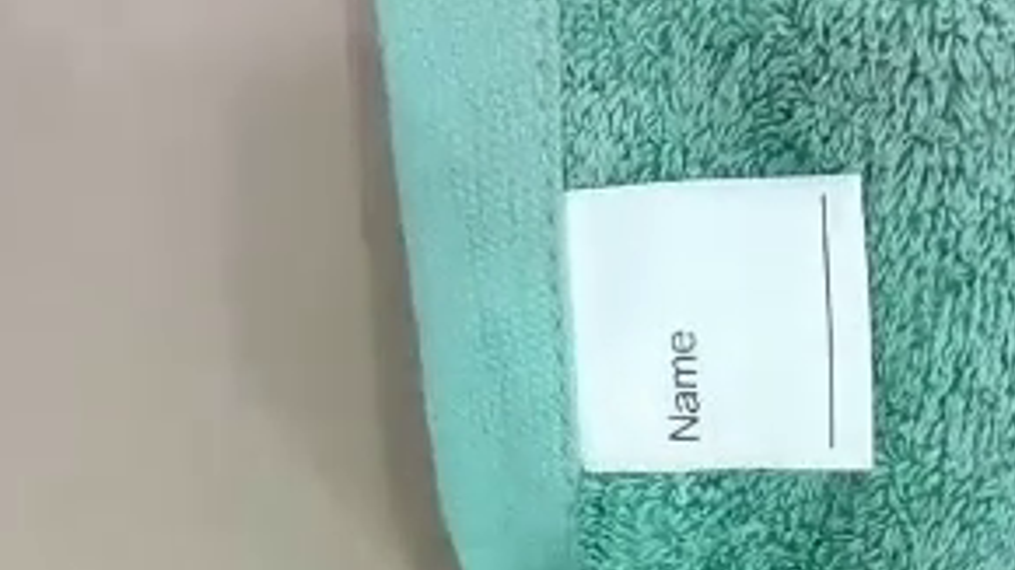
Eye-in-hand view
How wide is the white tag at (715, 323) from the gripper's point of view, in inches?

1.3 inches

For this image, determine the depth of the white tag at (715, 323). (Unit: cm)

13.6 centimetres

